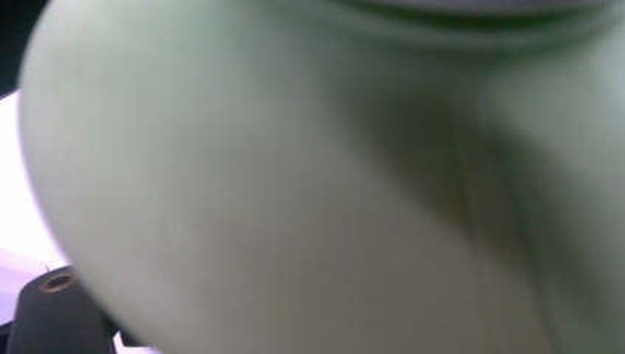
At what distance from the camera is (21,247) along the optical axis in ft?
0.801
